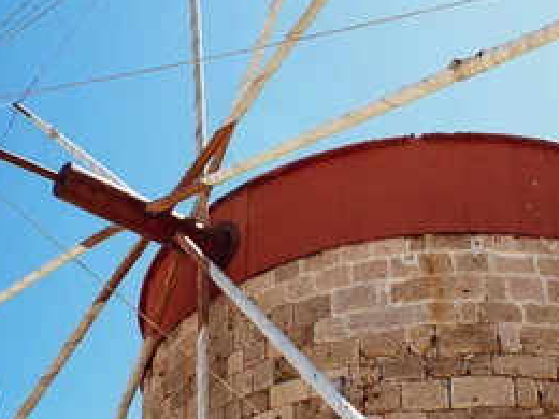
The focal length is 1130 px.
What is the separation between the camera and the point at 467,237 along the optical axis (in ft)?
26.3

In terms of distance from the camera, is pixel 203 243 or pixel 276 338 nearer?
pixel 276 338

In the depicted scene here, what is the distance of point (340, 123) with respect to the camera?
24.7ft

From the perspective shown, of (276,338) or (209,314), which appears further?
(209,314)

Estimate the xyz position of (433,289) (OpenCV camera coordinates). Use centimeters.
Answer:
(105, 55, 780)

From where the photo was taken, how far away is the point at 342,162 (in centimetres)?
848

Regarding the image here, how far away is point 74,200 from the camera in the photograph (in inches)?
334

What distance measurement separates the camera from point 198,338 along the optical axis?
831 centimetres

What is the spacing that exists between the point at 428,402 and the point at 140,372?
9.10 ft

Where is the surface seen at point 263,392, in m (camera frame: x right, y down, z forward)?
(-0.11, 1.29, 7.97)

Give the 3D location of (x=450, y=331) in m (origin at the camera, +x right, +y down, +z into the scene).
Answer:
(1.14, 0.82, 7.63)

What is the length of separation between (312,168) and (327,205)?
345 millimetres

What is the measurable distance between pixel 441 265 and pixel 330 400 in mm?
1493

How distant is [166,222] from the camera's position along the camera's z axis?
343 inches

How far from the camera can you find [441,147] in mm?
8355

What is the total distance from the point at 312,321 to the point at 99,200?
1.89 m

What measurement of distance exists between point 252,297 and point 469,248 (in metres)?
1.65

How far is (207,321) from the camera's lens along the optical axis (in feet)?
27.9

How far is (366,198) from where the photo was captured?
8288 millimetres

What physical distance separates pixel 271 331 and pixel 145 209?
71.5 inches
